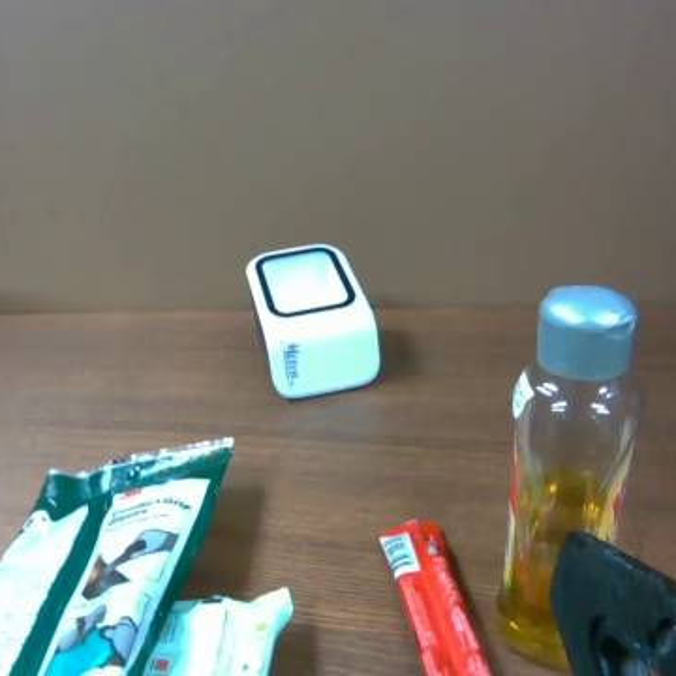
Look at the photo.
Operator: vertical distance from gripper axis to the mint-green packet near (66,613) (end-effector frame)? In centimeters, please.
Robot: 17.2 down
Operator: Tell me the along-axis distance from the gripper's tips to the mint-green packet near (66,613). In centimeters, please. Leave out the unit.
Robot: 13.8
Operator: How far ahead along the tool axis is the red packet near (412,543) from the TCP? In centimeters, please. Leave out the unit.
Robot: 17.6
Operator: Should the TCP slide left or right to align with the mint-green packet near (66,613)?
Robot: left
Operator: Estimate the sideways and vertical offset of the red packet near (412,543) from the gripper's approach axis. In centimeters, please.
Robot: 8.0 right, 16.2 down
